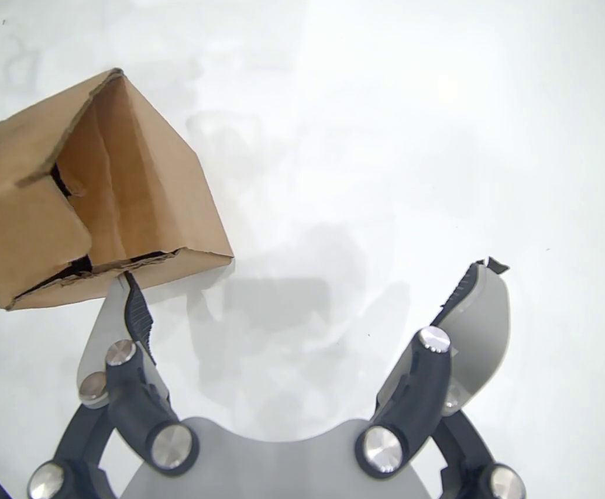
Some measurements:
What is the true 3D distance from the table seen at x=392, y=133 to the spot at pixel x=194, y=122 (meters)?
Approximately 0.136 m.

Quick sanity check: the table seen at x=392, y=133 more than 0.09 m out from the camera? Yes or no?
Yes.

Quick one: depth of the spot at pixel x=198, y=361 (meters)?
Approximately 0.183 m.

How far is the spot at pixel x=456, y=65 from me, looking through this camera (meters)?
Approximately 0.195 m.

